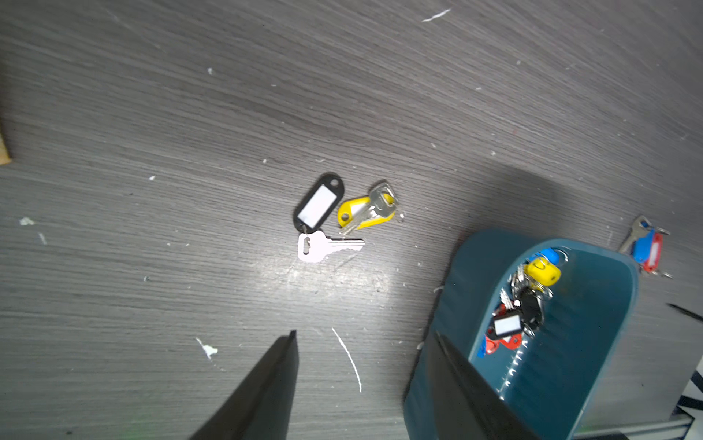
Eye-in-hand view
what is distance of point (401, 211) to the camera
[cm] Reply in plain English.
Its depth is about 20.8 cm.

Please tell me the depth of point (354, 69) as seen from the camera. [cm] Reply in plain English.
About 17.3 cm.

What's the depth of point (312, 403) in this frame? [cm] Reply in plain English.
Estimated at 23.0 cm.

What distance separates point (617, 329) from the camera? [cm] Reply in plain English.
I'd estimate 22.0 cm.

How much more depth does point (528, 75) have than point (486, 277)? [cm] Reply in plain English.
Point (528, 75) is farther by 3.0 cm.

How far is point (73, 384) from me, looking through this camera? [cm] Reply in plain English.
17.2 cm from the camera.

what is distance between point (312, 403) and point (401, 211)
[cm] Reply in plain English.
18.8 cm

